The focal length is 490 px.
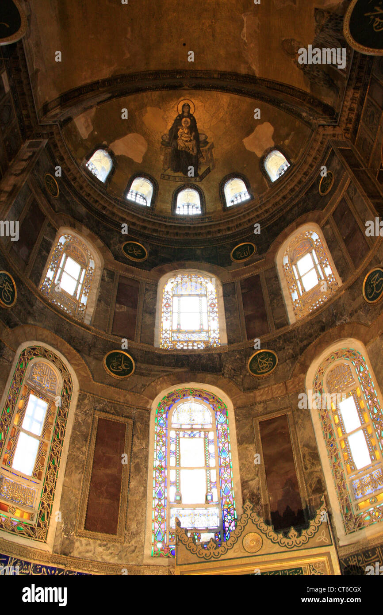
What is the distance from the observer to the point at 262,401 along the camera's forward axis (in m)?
10.1

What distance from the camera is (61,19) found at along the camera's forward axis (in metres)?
12.5

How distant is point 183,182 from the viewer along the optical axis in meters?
16.0

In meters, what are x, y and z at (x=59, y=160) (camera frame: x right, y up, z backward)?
(-3.44, 3.84, -12.69)

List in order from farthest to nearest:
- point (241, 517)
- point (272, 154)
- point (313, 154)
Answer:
point (272, 154)
point (313, 154)
point (241, 517)

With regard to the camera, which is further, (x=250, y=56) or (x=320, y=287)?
(x=250, y=56)

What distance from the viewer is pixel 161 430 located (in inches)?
395

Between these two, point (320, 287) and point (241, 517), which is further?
point (320, 287)

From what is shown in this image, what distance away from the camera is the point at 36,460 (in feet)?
27.0

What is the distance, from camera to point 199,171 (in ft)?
52.6

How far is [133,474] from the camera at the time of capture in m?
9.08

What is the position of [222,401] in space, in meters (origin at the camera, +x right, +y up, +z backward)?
(0.68, -2.03, -10.53)

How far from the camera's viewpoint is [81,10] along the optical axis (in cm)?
1284

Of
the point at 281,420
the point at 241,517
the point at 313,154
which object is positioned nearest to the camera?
the point at 241,517

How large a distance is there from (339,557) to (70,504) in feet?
14.4

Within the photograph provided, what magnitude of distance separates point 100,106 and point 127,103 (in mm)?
1011

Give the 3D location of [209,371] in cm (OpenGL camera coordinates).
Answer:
(41, -145, -1102)

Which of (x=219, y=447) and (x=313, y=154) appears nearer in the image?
(x=219, y=447)

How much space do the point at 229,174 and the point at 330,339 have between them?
26.3ft

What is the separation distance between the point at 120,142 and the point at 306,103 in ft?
18.9

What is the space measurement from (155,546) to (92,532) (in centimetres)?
112

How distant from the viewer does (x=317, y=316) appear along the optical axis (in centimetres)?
1045

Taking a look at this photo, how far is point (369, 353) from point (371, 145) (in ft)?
17.1
